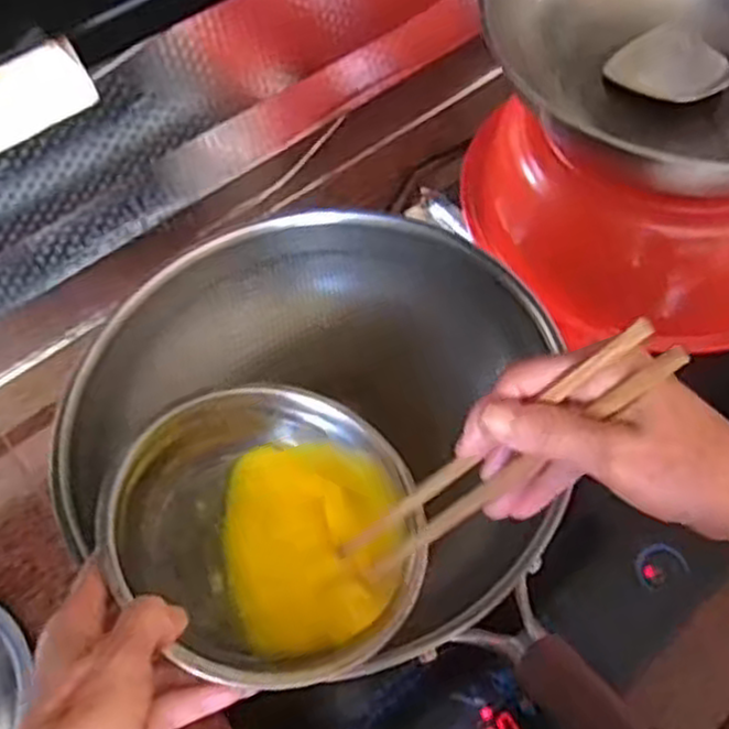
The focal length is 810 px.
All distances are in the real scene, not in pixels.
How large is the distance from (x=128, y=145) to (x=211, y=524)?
350 mm

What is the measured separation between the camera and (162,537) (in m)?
0.434

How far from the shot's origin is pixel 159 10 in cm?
63.8

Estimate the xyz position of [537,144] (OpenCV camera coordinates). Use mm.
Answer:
(148, -186, 666)

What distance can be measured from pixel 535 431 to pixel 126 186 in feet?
1.576

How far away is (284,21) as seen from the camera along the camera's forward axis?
0.929m

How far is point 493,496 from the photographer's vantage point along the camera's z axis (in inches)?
14.34

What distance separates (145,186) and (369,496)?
0.373 meters

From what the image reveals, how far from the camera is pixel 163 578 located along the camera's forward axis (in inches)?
16.62

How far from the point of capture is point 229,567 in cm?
44.6

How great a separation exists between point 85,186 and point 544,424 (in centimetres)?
48.0

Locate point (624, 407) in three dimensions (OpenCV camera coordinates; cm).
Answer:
(10.1, 1.6, 30.7)

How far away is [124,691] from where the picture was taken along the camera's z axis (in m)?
0.326

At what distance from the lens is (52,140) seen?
0.617 meters

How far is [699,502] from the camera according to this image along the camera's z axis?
29.7cm

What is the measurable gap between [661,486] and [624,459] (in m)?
0.017

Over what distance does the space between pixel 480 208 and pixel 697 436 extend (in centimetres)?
49.6

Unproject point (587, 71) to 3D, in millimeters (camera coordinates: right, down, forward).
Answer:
(194, -255, 677)
